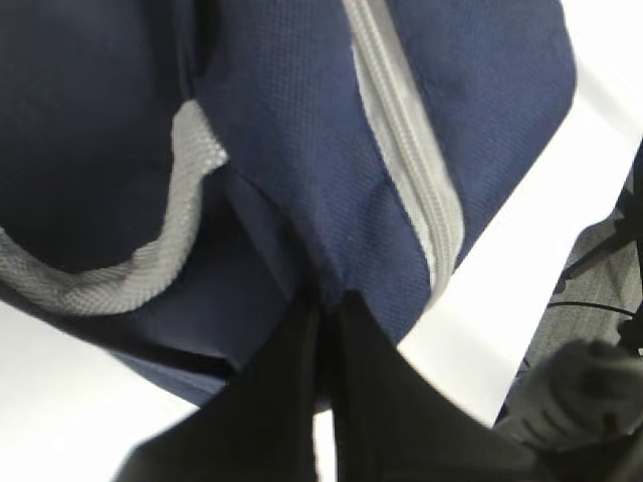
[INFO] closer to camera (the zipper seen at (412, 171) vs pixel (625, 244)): The zipper seen at (412, 171).
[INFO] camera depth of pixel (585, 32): 48.6 centimetres.
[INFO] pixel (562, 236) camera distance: 42.2 centimetres.
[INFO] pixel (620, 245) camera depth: 139.8 centimetres.
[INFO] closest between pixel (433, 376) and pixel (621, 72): Pixel (433, 376).
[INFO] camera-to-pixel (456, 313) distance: 35.7 centimetres.
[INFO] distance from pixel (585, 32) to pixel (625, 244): 111.9 centimetres.
